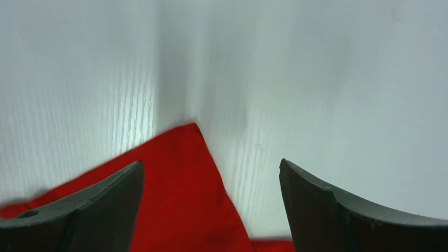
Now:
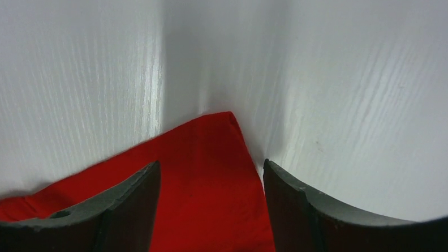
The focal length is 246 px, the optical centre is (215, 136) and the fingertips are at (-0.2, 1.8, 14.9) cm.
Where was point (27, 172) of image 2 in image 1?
[29, 181]
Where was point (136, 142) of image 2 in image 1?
[123, 150]
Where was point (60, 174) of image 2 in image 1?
[59, 181]
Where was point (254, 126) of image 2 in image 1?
[213, 133]
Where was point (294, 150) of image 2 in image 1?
[244, 151]
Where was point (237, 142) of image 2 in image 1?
[201, 147]
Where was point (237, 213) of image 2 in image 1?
[205, 206]
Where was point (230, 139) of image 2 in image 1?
[196, 145]
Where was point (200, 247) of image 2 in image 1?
[175, 239]
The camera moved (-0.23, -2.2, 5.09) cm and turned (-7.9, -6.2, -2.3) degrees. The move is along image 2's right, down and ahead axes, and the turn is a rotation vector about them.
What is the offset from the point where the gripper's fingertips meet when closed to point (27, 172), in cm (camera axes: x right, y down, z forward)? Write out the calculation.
Match in image 1: (29, 181)
Lens distortion: small
Corrected for the turn = (29, 181) rotated by (7.9, 6.2, 2.3) degrees = (69, 138)
Parallax in x = 69 − 27 = 42 px
Pixels from centre = 69 − 215 = -146 px
Depth = (focal length × move right − pixels from centre × move ahead) / parallax = (246 × (-0.23) − (-146) × 5.09) / 42 = (-56.58 − (-743.14)) / 42 = 686.56 / 42 = 16.3 cm
Right of the camera ≈ -12.7 cm
Down from the camera ≈ 2.4 cm
From the fingertips = (right, down, depth) − fingertips = (-12.7, 2.4, 16.3) − (-0.2, 1.8, 14.9) = (-12.5, 0.6, 1.4) cm
Between the fingers? no
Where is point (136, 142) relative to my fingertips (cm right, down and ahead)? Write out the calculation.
Match in image 1: (123, 150)
Lens distortion: small
Corrected for the turn = (123, 150) rotated by (7.9, 6.2, 2.3) degrees = (152, 113)
Parallax in y = 113 − 142 = -29 px
Pixels from centre = 113 − 136 = -23 px
Depth = (focal length × move down − pixels from centre × move ahead) / parallax = (246 × (-2.2) − (-23) × 5.09) / (-29) = (-541.2 − (-117.07)) / (-29) = -424.13 / (-29) = 14.6 cm
Right of the camera = (x − centre x) × depth / focal length = (136 − 215) × 14.6 / 246 = -4.7 cm
Down from the camera = (y − centre y) × depth / focal length = (142 − 136) × 14.6 / 246 = 0.4 cm
From the fingertips = (right, down, depth) − fingertips = (-4.7, 0.4, 14.6) − (-0.2, 1.8, 14.9) = (-4.5, -1.4, -0.3) cm
Between the fingers? maybe
